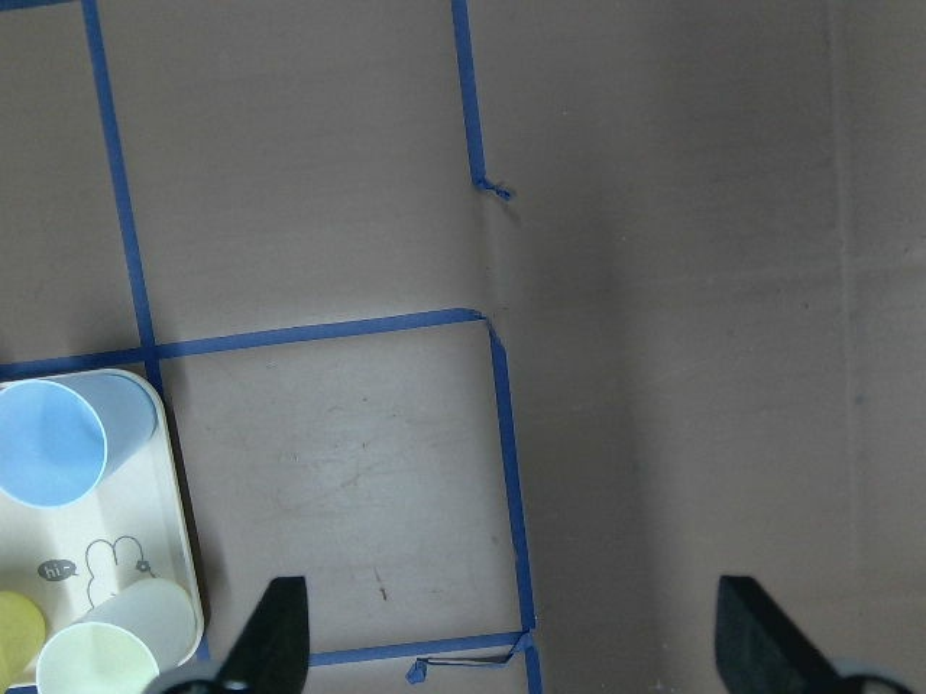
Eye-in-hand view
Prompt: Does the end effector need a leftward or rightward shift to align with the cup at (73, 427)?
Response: left

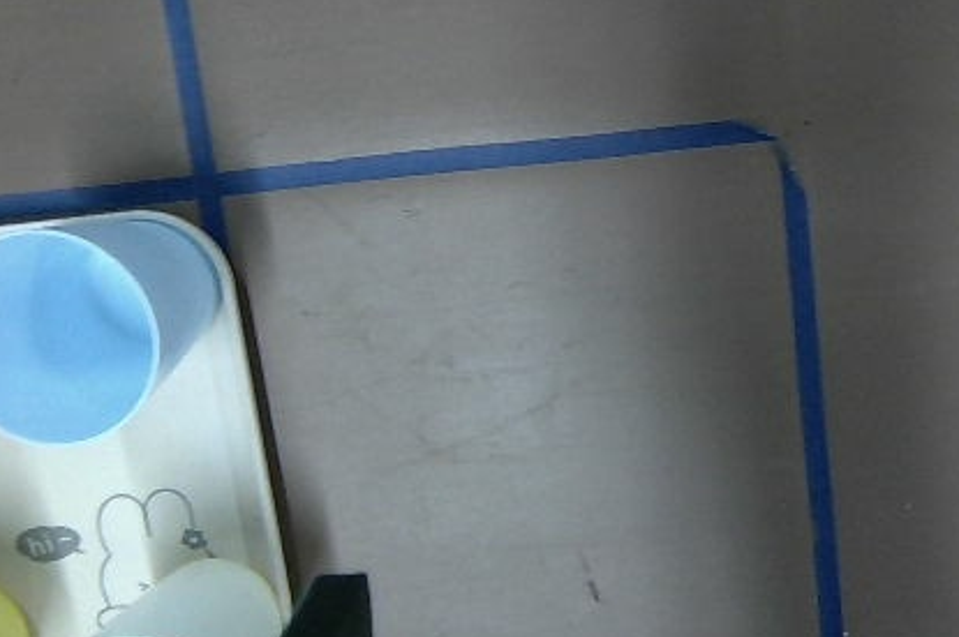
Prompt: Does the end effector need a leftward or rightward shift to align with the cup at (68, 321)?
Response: left

